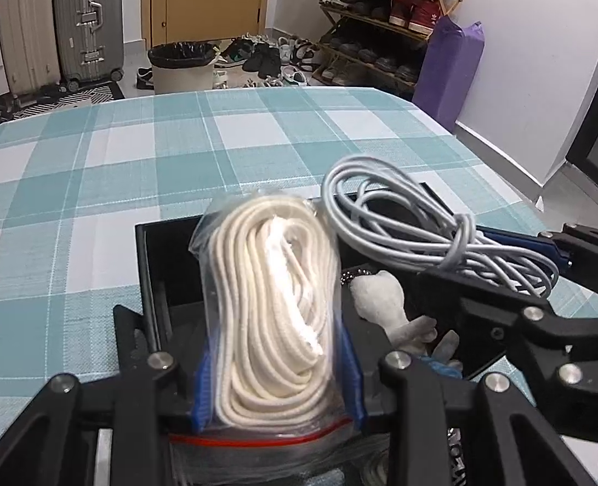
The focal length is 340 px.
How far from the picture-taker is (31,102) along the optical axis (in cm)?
116.6

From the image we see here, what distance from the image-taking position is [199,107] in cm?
38.9

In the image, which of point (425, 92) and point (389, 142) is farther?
point (425, 92)

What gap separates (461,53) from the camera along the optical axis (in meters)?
1.018

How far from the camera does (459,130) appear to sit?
1.389 m

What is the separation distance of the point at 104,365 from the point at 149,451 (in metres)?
0.145

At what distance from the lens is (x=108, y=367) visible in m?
0.165

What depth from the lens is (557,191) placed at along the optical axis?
1.338m

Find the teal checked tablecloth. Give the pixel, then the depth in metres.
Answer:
(63, 196), 0.248 metres

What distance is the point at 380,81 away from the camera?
4.627 feet

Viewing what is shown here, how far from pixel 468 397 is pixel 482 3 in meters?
1.561

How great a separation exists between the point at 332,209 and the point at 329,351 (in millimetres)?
61

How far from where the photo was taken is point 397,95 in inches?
54.35

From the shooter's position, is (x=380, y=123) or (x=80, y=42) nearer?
(x=380, y=123)

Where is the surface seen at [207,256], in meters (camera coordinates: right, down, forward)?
(-0.030, 0.005, 0.109)

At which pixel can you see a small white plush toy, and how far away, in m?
(379,295), 0.205 m

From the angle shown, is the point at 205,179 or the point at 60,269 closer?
the point at 60,269

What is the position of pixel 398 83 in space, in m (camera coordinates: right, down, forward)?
(0.440, -0.677, 1.296)

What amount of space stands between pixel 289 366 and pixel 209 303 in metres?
0.032

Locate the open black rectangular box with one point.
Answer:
(164, 278)
